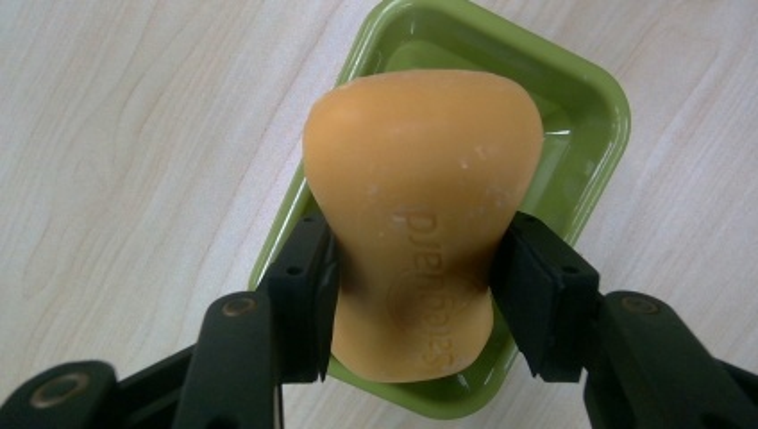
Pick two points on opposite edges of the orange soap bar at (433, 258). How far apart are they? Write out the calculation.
Real span ≈ 7.1 cm
Edges: (415, 70), (445, 374)
Span in pixels = √((445 - 415)² + (374 - 70)²) = 305 px
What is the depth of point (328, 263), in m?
0.08
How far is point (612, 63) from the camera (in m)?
0.16
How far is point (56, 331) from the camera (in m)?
0.17
